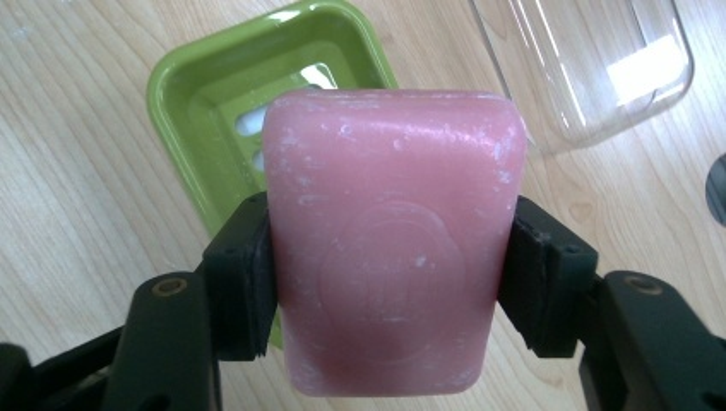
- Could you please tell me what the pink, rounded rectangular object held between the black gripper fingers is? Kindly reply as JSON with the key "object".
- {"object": "bar of soap"}
- Is distance camera to the spot at (380, 309) smaller than 0.2 m? (Y/N)
- Y
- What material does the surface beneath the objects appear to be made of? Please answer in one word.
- Wood
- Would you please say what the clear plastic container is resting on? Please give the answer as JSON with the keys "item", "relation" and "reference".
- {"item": "clear plastic container", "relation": "on", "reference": "table"}
- Looking at this photo, what's the depth of the pink soap bar at (389, 257)?
- 0.077 m
